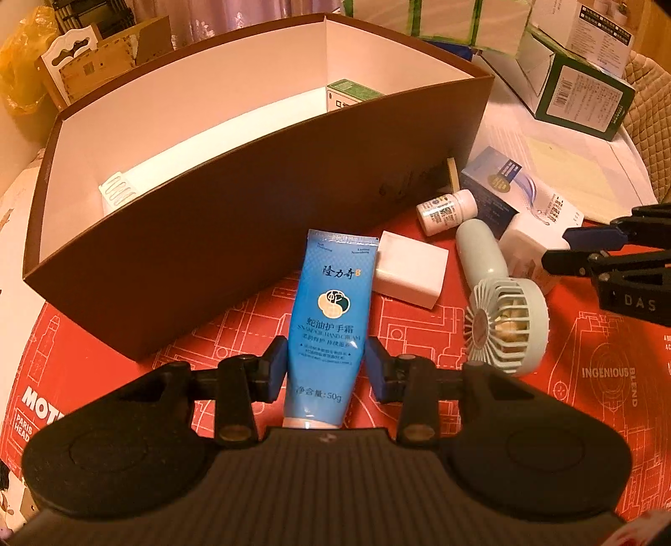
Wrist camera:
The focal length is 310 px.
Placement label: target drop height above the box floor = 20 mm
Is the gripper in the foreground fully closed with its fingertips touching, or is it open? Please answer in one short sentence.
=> The gripper is open, with a gap between its fingertips.
Please determine how far apart the surface at (231, 40) and the green-labelled carton near (352, 95) are. [cm]
=> approx 15.8 centimeters
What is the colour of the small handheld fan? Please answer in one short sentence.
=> The small handheld fan is white or pale grey.
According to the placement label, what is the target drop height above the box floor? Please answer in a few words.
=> 20 mm
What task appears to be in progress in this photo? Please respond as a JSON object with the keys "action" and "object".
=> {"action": "grasping", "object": "tube"}
